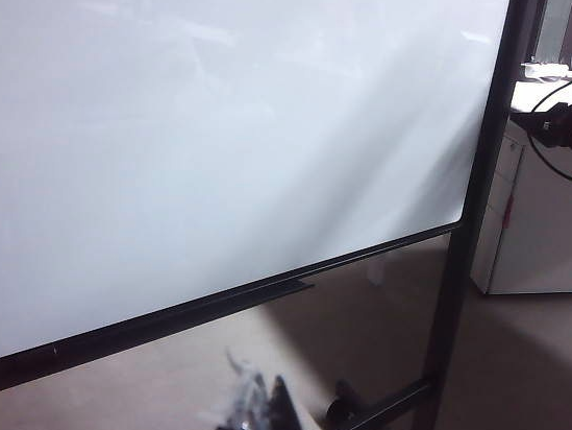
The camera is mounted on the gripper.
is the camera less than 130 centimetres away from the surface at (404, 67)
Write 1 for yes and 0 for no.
1

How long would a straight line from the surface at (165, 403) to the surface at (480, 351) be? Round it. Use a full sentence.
The straight-line distance between the surface at (165, 403) and the surface at (480, 351) is 93 centimetres.

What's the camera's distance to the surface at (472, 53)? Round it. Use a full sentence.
The range from the camera to the surface at (472, 53) is 61 centimetres.

